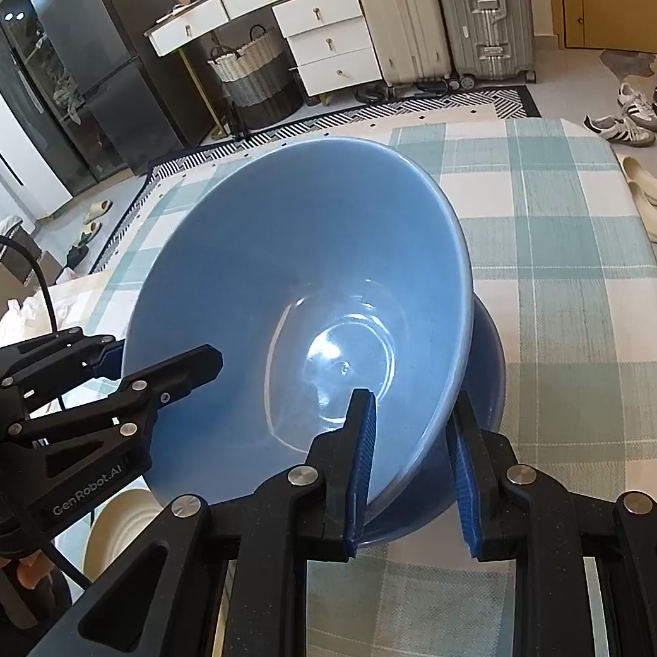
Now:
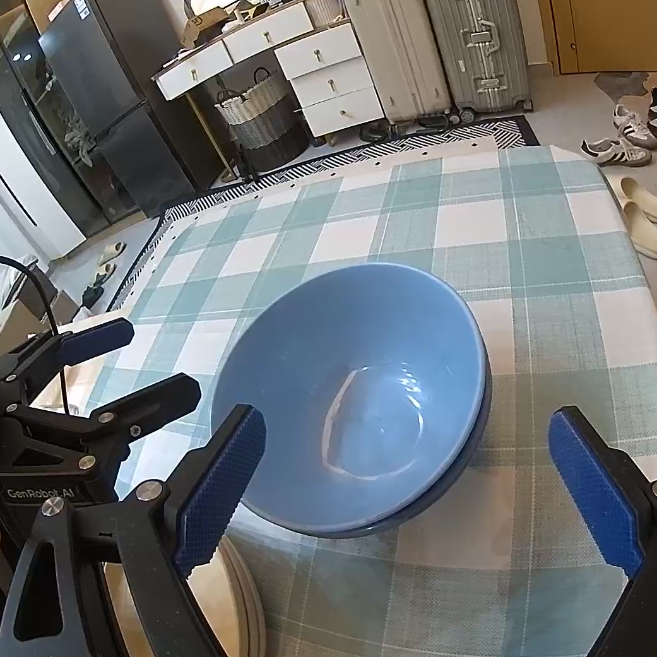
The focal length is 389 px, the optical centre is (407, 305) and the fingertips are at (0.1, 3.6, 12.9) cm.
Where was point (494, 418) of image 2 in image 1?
[506, 410]
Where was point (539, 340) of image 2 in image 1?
[546, 327]
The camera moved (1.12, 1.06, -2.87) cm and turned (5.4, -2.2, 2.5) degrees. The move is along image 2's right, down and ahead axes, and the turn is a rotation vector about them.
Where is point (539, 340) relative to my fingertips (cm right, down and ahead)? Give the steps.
In image 1: (546, 327)
Lens distortion: small
Without the rotation = (546, 327) rotated by (-5.4, 2.2, -2.5) degrees = (566, 358)
Shift in x = 566 − 539 = 27 px
Pixels from centre = 566 − 407 = 159 px
Depth = (focal length × move right − pixels from centre × move ahead) ÷ shift = (389 × 1.12 − 159 × (-2.87)) ÷ 27 = (435.68 − (-456.33)) ÷ 27 = 892.01 ÷ 27 = 33.0 cm
Right of the camera ≈ 11.7 cm
Down from the camera ≈ 3.1 cm
Offset = (right, down, depth) − fingertips = (11.7, 3.1, 33.0) − (0.1, 3.6, 12.9) = (11.6, -0.5, 20.1) cm
Would closing now pinch that exact spot? no
